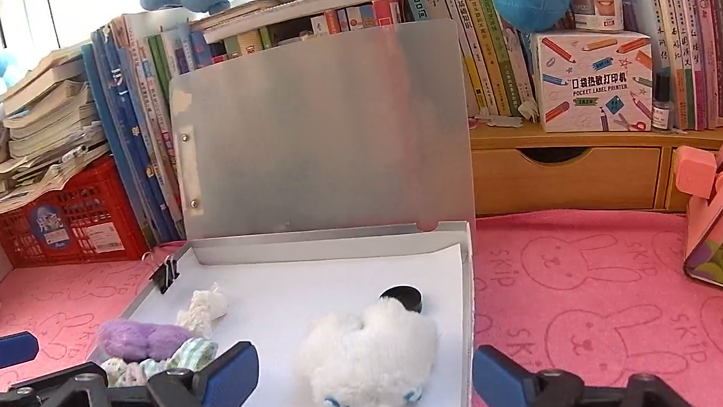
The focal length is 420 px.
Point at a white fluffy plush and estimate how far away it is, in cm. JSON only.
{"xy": [368, 369], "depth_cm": 23.7}
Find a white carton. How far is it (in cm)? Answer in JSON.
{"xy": [592, 80], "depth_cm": 33.0}
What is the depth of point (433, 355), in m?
0.25
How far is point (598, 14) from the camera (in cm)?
30.5
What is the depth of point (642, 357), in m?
0.24
